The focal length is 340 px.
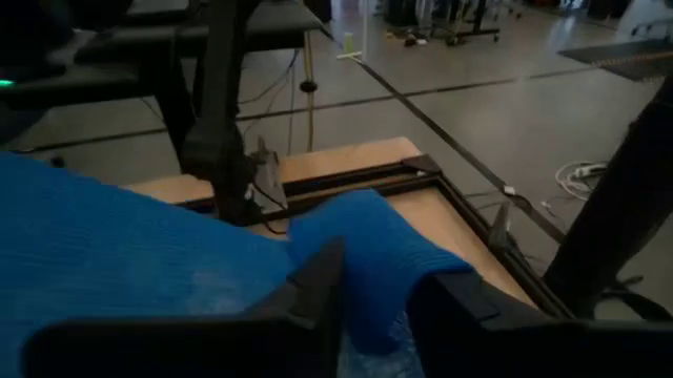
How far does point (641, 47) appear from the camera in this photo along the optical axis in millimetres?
3765

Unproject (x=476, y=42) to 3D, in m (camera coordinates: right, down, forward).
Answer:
(1.647, -1.778, 4.065)

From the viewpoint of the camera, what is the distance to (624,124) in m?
2.478

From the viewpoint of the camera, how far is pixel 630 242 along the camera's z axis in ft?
2.700

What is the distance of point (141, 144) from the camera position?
2327 mm

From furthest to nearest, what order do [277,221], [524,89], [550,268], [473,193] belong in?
[524,89]
[473,193]
[550,268]
[277,221]

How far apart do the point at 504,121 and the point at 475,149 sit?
52.0 cm

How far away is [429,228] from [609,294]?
1.201 m

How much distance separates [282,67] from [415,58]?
1449 millimetres

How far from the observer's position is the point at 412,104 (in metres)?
2.821

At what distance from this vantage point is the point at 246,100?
9.130 feet

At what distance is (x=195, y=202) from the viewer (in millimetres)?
592

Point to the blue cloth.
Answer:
[138,252]

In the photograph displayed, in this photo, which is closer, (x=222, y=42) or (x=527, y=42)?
(x=222, y=42)

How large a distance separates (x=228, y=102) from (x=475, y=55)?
3.898m

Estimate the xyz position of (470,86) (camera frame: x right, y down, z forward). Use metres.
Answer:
(1.185, -0.941, 3.074)

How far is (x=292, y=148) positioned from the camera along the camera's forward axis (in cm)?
223.5

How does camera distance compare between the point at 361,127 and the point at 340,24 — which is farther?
the point at 340,24
